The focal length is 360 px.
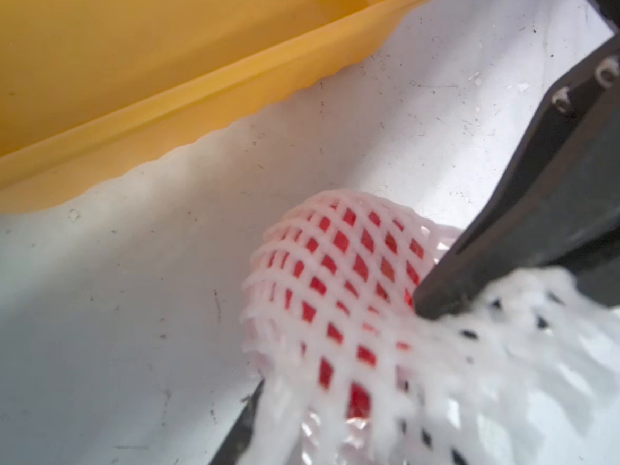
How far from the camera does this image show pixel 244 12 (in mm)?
177

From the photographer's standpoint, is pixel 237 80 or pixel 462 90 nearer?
pixel 237 80

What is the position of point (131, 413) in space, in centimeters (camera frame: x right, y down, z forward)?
(-6.7, 6.4, 15.3)

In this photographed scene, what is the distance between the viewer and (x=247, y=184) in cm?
17.1

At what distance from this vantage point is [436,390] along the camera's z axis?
0.222 feet

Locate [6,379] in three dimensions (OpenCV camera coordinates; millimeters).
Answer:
(-108, 48, 146)

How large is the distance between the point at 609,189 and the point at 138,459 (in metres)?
0.173

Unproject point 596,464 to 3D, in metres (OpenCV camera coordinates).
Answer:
(0.158, 0.119, 0.193)

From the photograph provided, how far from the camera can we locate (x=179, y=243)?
0.532 ft

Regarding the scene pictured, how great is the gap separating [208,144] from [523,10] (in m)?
0.232

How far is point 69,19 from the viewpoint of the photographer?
160mm

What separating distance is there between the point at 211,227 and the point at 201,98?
0.070m

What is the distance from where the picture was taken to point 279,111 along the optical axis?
178 mm

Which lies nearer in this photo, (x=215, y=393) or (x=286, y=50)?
(x=286, y=50)

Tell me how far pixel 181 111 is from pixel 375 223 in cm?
6.5

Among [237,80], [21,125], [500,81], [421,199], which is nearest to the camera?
[237,80]

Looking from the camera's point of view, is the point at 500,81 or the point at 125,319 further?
the point at 500,81

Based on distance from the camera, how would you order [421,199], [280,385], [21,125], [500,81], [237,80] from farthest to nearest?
[500,81], [421,199], [21,125], [237,80], [280,385]

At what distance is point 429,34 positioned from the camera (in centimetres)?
20.5

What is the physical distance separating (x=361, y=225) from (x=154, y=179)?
0.344ft

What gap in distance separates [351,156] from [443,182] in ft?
0.181

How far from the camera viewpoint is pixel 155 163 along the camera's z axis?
16.4cm

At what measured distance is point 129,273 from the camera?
15.7 centimetres
